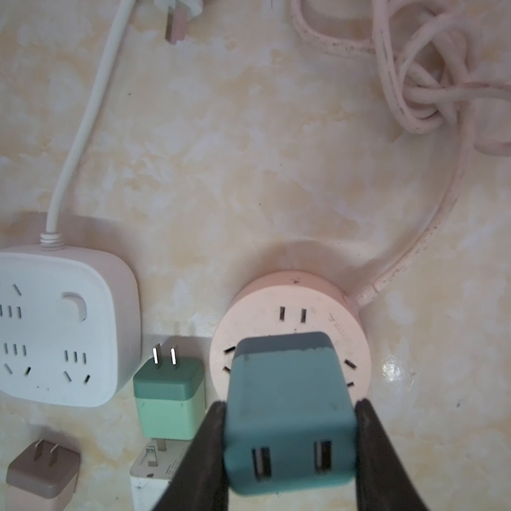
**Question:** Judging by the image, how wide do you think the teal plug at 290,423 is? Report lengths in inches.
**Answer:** around 1.5 inches

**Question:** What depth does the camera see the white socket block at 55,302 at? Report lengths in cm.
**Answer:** around 17.8 centimetres

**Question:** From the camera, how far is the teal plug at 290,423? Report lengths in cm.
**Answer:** around 8.2 centimetres

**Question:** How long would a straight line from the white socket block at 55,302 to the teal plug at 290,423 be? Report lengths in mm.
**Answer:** around 176 millimetres

